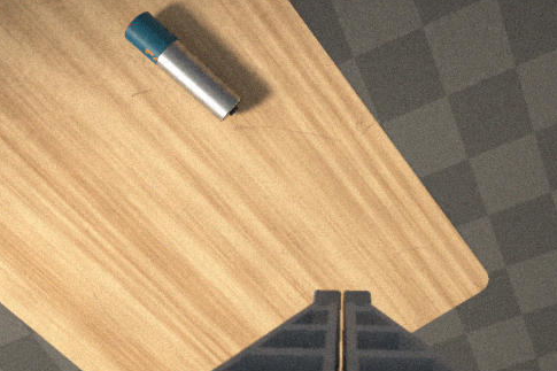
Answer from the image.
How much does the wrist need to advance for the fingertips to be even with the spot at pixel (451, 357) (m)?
0.093 m
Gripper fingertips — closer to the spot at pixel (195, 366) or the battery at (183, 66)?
the battery at (183, 66)
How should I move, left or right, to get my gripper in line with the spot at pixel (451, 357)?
right
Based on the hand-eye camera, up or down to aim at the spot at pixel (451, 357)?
down
